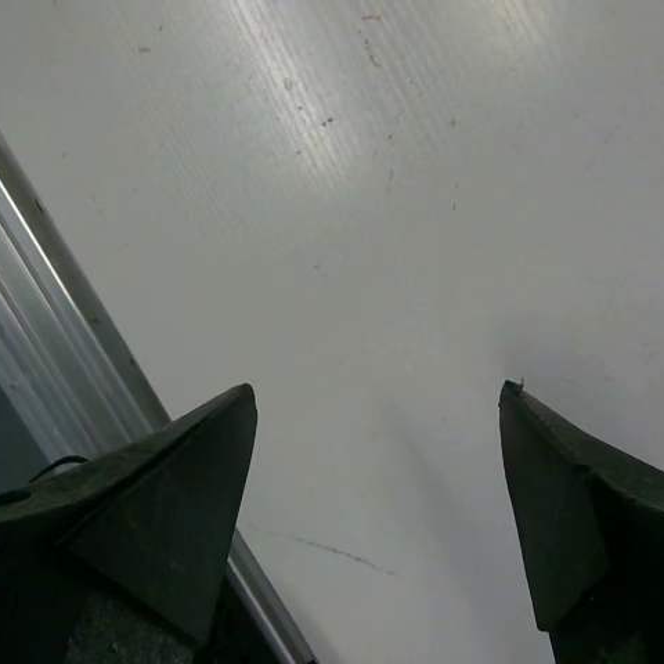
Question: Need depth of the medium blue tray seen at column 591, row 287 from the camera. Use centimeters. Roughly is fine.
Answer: Not in view

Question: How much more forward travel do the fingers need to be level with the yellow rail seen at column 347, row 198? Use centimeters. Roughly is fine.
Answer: Can't see any yellow rail

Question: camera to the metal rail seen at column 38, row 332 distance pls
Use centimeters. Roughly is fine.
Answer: 35 cm

